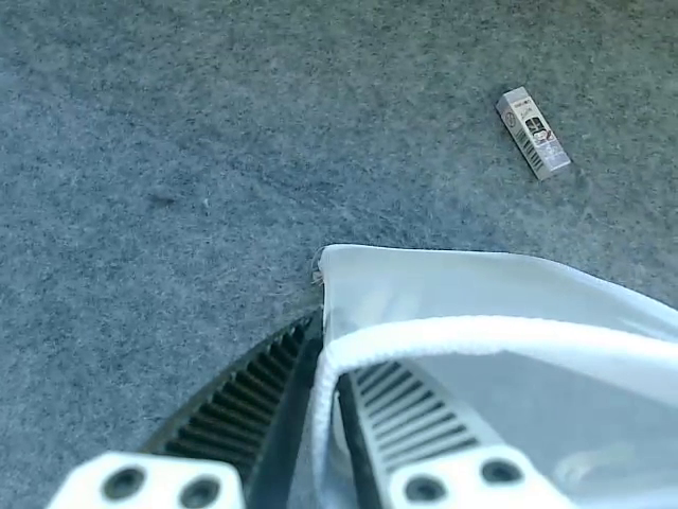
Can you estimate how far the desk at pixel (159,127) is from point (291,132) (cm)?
8.6

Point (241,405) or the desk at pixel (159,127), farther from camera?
desk at pixel (159,127)

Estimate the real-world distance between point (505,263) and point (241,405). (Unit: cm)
21.1

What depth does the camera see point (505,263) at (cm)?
27.4

